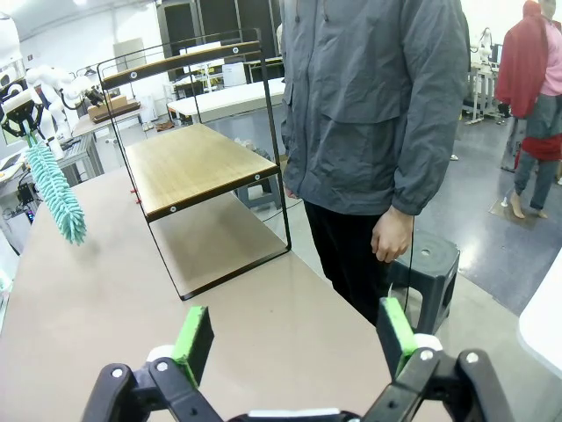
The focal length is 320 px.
Q: Which of the shelf @ [189, 162] or the point at [222, 64] is the shorter distance from the camera? Use a full sentence.
A: When the shelf @ [189, 162] and the point at [222, 64] are compared by distance to the camera, the closer is the shelf @ [189, 162].
Q: Pick the nearer of the point at [53, 134] and the point at [118, 75]. Use a full sentence.
A: In this photo, of the point at [53, 134] and the point at [118, 75], the one closer to the camera is the point at [118, 75].
Q: How far does the point at [296, 314] lie from the point of view of this shot? Use a full sentence.
A: Looking through the camera, the point at [296, 314] is about 1.4ft away.
Q: camera to the point at [111, 138] longer than camera to the point at [146, 124]?
A: No.
Q: What's the range from the camera to the point at [495, 261]? Use a full sentence.
A: Seen from the camera, the point at [495, 261] lies at a depth of 4.7ft.
Q: dist the shelf @ [189, 162] to the point at [146, 124]? Use a full sentence.
A: From the shelf @ [189, 162] to the point at [146, 124] it is 18.6ft.
